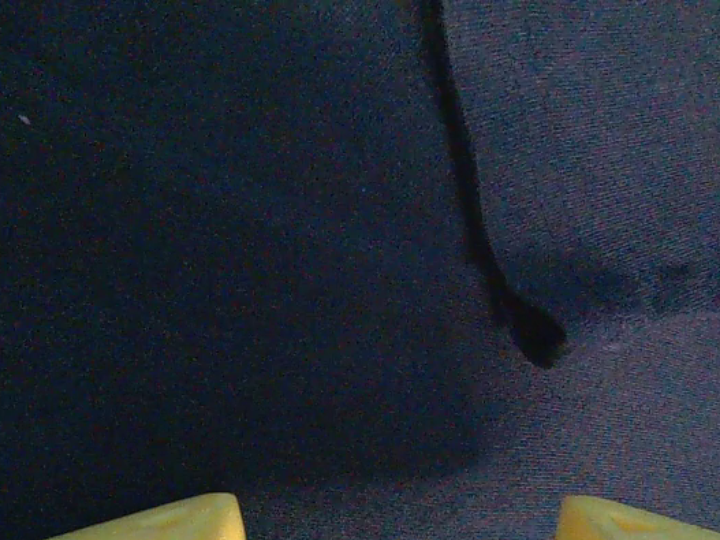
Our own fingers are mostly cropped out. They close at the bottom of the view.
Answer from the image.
Question: if the hand moves 0.03 metres straight ahead, does it still fall short of the t-shirt @ x=226, y=274
Return a boolean.
Answer: false

Question: Horizontal and vertical move so the jaws point at the t-shirt @ x=226, y=274? (in meters) A rough figure will do.
Answer: left: 0.03 metres, up: 0.04 metres

